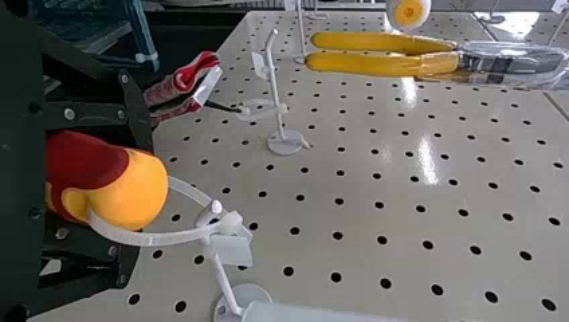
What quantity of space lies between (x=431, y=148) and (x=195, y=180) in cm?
20.2

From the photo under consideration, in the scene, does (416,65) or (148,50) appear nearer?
(416,65)

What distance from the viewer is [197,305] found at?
16.5 centimetres

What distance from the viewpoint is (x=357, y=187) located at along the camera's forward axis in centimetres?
22.4

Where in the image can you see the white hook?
(216, 207)

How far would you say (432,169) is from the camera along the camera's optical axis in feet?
0.770

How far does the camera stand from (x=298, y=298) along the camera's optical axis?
166mm

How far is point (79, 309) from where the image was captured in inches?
6.49

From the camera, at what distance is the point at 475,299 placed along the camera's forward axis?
0.162 m

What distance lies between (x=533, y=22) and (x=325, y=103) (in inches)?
16.23

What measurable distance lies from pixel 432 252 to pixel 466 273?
20mm

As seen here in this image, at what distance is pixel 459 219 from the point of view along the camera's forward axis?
200 mm

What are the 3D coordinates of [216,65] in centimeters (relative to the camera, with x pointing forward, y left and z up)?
(25.5, 6.3, 8.3)

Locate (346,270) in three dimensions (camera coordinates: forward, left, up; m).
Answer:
(0.177, -0.035, -0.067)

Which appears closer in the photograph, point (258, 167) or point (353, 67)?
point (353, 67)

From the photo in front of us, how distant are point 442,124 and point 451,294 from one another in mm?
167

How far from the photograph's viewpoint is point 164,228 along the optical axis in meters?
0.203

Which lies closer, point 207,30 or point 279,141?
point 279,141
